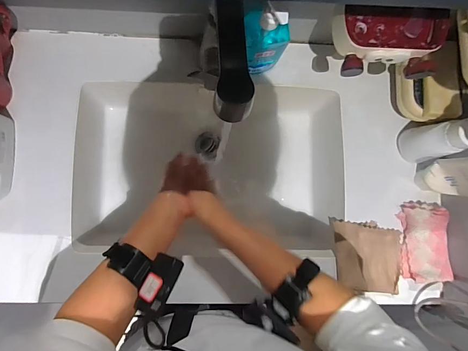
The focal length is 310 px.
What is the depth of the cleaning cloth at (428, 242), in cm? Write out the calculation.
Edge pixels: (420, 201), (426, 283)
Actual size ≈ 15.4 cm
Size in pixels = √((426 − 420)² + (283 − 201)²) = 82 px
Depth = focal length × actual size ÷ size in pixels = 310 × 15.4 ÷ 82 = 58.2 cm
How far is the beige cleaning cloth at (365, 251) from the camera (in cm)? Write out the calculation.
Edge pixels: (360, 222), (360, 292)
Actual size ≈ 13.3 cm
Size in pixels = 292 − 222 = 70 px
Depth = focal length × actual size ÷ size in pixels = 310 × 13.3 ÷ 70 = 58.9 cm
